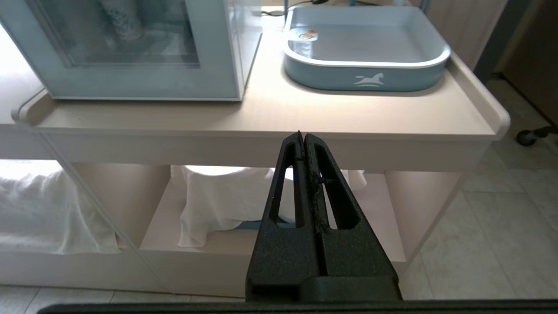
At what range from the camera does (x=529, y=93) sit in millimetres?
2039

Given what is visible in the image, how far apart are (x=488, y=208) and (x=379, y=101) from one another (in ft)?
4.39

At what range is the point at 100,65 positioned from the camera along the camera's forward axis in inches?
19.48

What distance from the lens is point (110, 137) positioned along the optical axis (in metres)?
0.52

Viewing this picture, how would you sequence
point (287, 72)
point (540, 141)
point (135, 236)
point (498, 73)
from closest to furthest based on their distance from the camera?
point (287, 72) < point (135, 236) < point (540, 141) < point (498, 73)

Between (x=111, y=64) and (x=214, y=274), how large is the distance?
74.0 cm

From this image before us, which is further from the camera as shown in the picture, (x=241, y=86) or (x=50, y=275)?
(x=50, y=275)

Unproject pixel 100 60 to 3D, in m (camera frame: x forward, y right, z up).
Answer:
(0.490, -0.313, 0.171)

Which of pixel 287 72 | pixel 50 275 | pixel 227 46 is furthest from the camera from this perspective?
pixel 50 275

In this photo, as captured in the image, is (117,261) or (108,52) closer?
(108,52)

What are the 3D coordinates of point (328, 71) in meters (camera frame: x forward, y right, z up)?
(0.543, 0.096, 0.168)

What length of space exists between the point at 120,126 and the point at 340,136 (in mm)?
388

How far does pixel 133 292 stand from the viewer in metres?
1.13

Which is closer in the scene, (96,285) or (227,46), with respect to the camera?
(227,46)

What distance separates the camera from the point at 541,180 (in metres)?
1.55

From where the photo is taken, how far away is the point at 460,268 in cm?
124.8

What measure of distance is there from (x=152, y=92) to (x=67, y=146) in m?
0.20

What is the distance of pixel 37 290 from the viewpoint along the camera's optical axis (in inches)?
46.41

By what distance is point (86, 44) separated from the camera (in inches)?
18.53

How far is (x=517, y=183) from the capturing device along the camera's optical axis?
1.55 meters

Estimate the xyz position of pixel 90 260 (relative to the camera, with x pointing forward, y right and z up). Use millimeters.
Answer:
(937, -629, -340)

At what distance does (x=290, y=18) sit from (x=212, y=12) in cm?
33.2

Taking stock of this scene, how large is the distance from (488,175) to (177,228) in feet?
5.48
